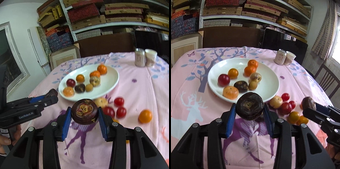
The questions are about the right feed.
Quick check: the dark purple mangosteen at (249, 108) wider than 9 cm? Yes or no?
No
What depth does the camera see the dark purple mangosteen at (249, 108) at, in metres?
0.107 m
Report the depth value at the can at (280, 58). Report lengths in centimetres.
44.3 cm
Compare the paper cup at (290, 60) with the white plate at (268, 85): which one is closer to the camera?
The white plate
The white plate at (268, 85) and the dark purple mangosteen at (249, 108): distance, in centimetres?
19.8 cm
